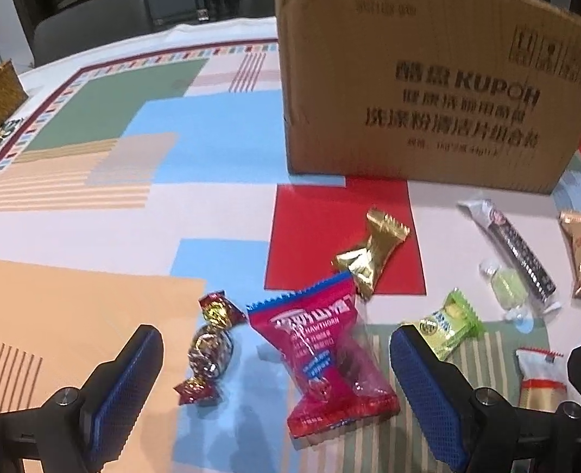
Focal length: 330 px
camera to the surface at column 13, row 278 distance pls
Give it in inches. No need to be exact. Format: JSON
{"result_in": 8}
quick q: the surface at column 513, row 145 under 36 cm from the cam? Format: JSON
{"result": true}
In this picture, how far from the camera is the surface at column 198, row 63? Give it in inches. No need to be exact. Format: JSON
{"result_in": 16}
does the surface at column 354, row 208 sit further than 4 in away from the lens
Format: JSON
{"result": true}
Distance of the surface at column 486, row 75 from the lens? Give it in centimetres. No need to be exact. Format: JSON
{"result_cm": 16}
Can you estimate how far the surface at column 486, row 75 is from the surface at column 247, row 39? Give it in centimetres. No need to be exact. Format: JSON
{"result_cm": 42}
